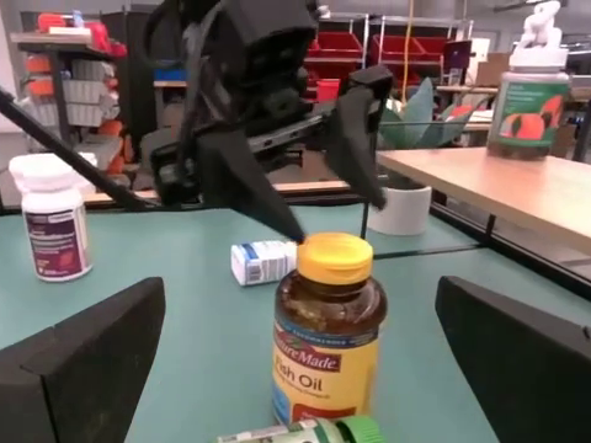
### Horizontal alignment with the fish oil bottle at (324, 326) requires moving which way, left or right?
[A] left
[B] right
B

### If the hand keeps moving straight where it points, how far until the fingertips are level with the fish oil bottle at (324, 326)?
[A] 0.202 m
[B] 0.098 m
B

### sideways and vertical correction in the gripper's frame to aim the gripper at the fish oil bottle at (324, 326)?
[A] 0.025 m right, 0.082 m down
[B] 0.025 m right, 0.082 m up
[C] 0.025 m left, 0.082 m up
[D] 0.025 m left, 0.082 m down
A

